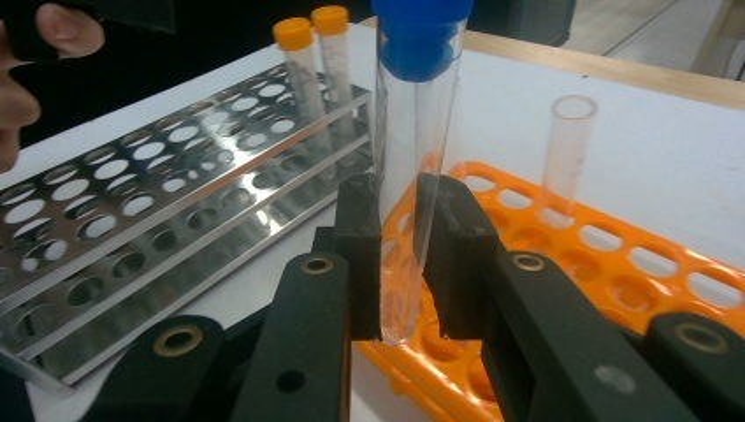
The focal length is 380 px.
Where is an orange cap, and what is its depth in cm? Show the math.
Pixel: (329, 23)
Edge pixels: (313, 20), (347, 20)
Size in pixels = 347 - 313 = 34 px
True size: about 1.9 cm
Depth = focal length * true size / size in pixels = 380 * 1.9 / 34 = 21.2 cm
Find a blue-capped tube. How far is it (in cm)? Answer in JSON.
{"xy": [420, 25], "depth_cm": 5.2}
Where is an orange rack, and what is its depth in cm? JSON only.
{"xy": [642, 276], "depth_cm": 16.0}
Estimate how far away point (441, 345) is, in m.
0.152
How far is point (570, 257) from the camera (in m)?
0.175
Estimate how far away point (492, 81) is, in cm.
40.1
